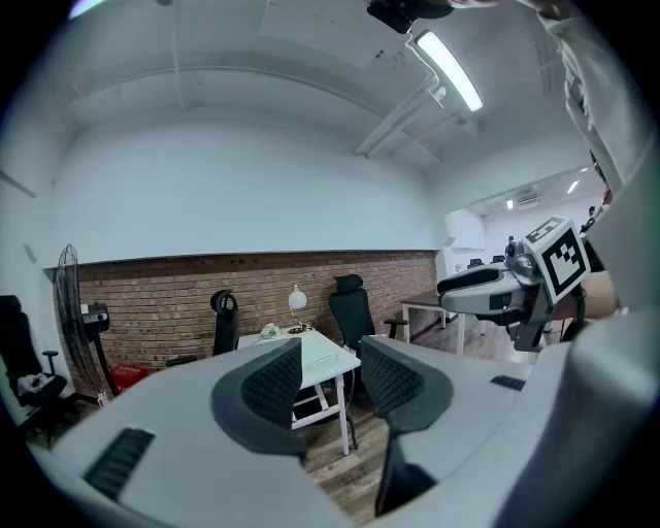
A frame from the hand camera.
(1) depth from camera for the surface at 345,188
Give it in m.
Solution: Approx. 1.58 m.
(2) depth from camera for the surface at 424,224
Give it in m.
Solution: Approx. 2.28 m.
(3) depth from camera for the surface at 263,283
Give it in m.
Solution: Approx. 1.25 m.
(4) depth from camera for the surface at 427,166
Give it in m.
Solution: Approx. 2.39 m.
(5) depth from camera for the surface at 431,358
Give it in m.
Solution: Approx. 0.06 m.
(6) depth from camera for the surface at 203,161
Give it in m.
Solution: Approx. 0.93 m.
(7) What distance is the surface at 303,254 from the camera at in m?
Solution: Approx. 1.44 m.
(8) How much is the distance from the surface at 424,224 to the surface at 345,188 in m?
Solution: Approx. 1.55 m.
